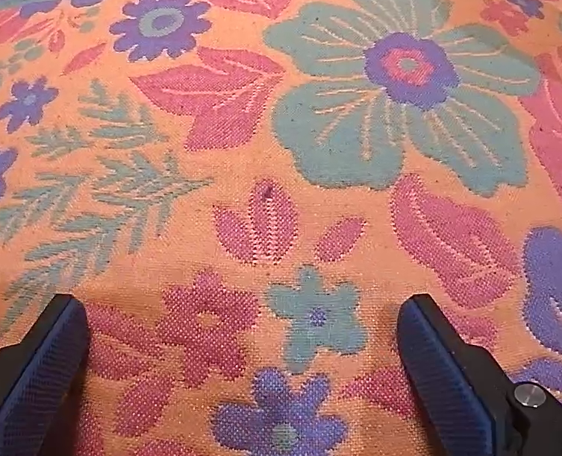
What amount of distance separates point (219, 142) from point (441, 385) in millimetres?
107

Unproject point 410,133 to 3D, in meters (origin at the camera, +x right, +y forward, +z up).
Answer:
(0.047, 0.158, 0.033)

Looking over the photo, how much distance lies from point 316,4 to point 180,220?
12.9 cm

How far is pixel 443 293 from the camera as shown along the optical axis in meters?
0.127

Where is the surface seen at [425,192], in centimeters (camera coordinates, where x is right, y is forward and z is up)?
(4.7, 14.5, 1.1)

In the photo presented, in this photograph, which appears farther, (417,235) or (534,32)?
(534,32)

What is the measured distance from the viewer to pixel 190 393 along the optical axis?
11.3 centimetres

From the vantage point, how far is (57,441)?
0.103 meters

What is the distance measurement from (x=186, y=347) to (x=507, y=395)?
0.081m

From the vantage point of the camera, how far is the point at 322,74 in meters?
0.176

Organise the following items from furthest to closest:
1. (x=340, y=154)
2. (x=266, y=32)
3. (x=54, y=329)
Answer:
(x=266, y=32) > (x=340, y=154) > (x=54, y=329)

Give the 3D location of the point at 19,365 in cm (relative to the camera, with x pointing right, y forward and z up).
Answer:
(-5.3, 8.2, -3.0)

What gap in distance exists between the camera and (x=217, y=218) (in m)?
0.141

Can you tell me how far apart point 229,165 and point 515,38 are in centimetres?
15.4

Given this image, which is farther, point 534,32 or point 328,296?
point 534,32

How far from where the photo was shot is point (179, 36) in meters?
0.191

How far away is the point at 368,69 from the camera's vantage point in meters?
0.176

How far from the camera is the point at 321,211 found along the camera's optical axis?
0.142 metres

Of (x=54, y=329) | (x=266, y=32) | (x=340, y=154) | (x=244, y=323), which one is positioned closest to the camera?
(x=54, y=329)

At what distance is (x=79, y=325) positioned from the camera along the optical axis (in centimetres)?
11.1

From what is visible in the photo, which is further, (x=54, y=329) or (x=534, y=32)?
(x=534, y=32)

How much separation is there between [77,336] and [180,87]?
0.348 feet

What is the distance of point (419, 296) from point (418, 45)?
0.121 m
